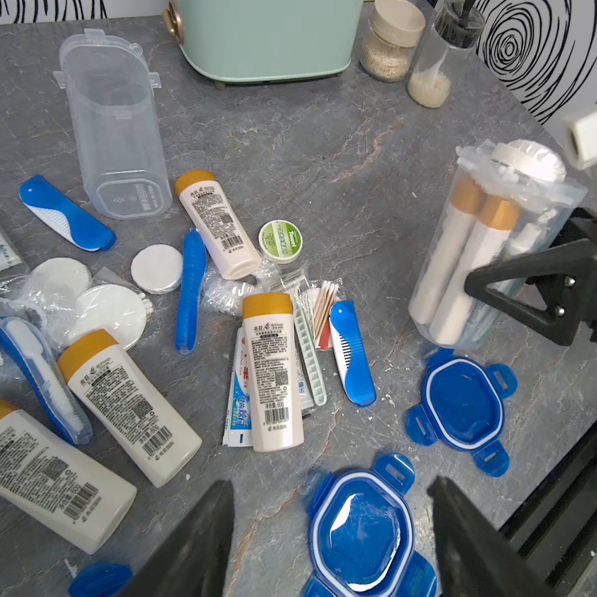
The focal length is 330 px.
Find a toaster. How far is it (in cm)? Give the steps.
Location: (269, 41)
Endpoints: (178, 44), (353, 44)
Size in the image = 353 − 178 = 175 px
Physical size ≈ 22.2 cm
Distance = focal length × physical size ÷ size in the image = 330 × 22.2 ÷ 175 = 41.9 cm
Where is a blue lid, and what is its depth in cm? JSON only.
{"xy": [461, 408], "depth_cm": 32.7}
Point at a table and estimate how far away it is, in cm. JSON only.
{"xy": [322, 130], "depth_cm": 44.7}
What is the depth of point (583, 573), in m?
0.290
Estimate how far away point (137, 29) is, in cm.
44.4
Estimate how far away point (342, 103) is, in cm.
48.0
